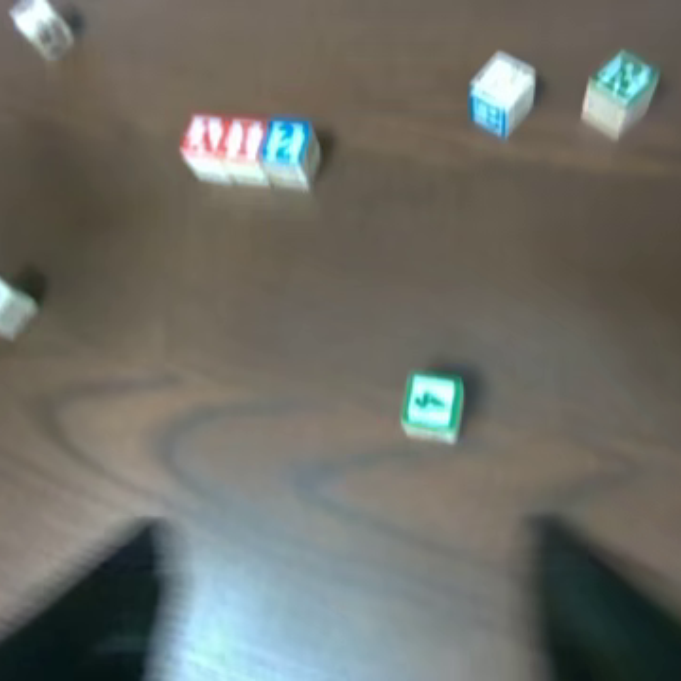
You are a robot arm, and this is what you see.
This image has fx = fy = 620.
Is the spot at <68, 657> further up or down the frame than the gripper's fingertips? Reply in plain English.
The spot at <68, 657> is further down in the frame.
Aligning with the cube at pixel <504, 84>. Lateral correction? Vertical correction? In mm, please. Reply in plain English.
Shift it 100mm right and 56mm up.
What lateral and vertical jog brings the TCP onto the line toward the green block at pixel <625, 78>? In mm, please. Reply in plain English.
169mm right and 61mm up, roughly.
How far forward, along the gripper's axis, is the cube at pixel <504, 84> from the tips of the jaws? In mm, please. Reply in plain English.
345mm forward.
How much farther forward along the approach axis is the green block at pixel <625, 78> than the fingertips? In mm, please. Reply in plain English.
Still 329mm.
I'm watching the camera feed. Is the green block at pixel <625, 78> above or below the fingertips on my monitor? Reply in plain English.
In the camera image, the green block at pixel <625, 78> is above the fingertips.
